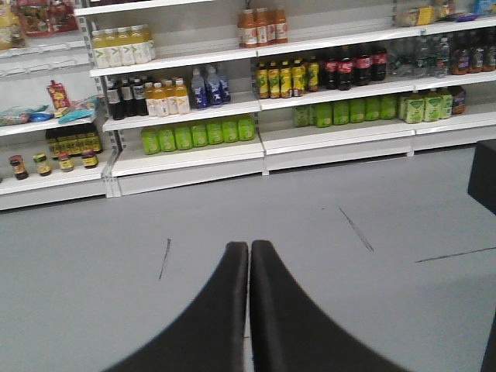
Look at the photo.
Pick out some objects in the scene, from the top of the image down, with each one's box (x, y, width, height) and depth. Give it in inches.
1. pale yellow bottle: [105, 29, 17, 38]; 81.4 in
2. clear water bottle: [435, 37, 15, 41]; 89.5 in
3. dark soda bottle: [370, 43, 18, 38]; 90.8 in
4. dark soda bottle: [338, 46, 15, 45]; 87.6 in
5. white store shelf: [90, 49, 167, 29]; 84.1 in
6. pale yellow bottle: [175, 78, 16, 36]; 85.1 in
7. white store shelf: [103, 91, 157, 40]; 91.6 in
8. green bottle: [380, 94, 18, 25]; 96.4 in
9. green bottle: [365, 96, 16, 25]; 96.6 in
10. green bottle: [350, 98, 16, 25]; 96.4 in
11. green bottle: [333, 100, 17, 25]; 96.5 in
12. green bottle: [315, 102, 17, 26]; 96.5 in
13. green bottle: [141, 126, 19, 29]; 93.1 in
14. green bottle: [158, 126, 19, 26]; 92.7 in
15. white store shelf: [112, 137, 152, 40]; 92.6 in
16. small glass jar: [81, 150, 17, 19]; 91.4 in
17. small glass jar: [58, 152, 16, 20]; 91.1 in
18. small glass jar: [33, 153, 19, 24]; 89.8 in
19. small glass jar: [9, 155, 20, 25]; 89.1 in

